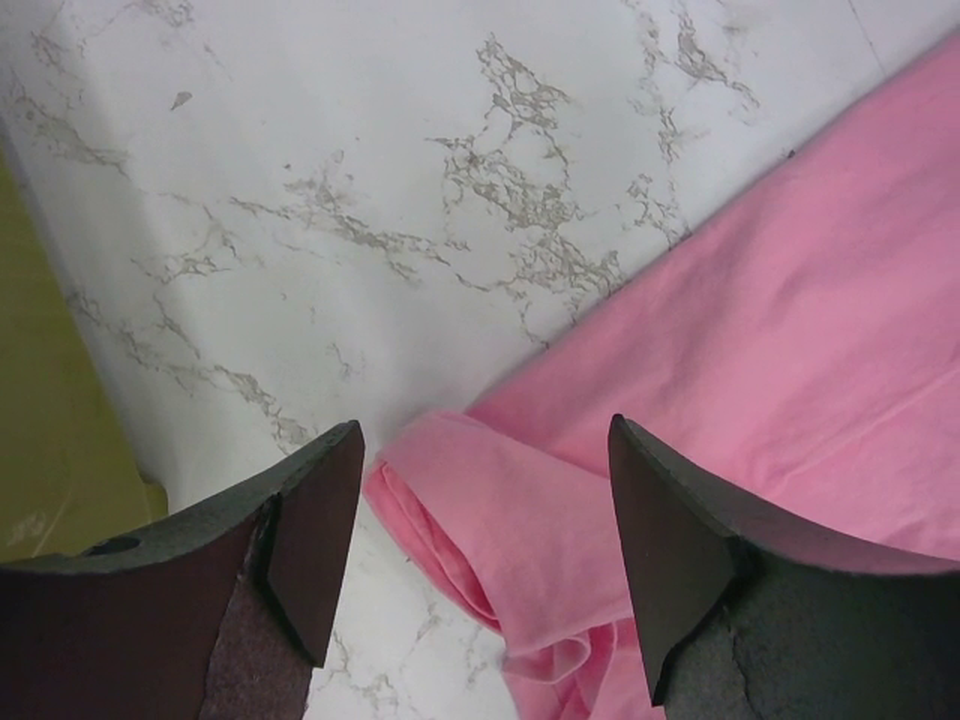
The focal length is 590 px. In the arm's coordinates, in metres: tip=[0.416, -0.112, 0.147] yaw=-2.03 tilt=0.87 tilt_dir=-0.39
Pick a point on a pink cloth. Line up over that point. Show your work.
Pink cloth: pixel (785, 348)
Where the gripper would land: (508, 399)
Gap right in the picture ≈ 0.125 m
Gap up in the picture ≈ 0.023 m
Picture right, in the arm's axes = (cos(yaw), sin(yaw)) = (cos(-2.03), sin(-2.03)) = (-0.443, -0.896)
Picture up, in the arm's axes = (-sin(yaw), cos(yaw)) = (0.896, -0.443)
Move = gap right × picture right + gap up × picture up = 0.125 × (-0.443, -0.896) + 0.023 × (0.896, -0.443) = (-0.035, -0.122) m
New position = tip + move = (0.416, -0.112) + (-0.035, -0.122) = (0.381, -0.234) m
Length of the move = √((-0.035)² + (-0.122)²) = 0.127 m
Lined up before the move (within 0.02 m)? 0.127 ≥ 0.02, so no
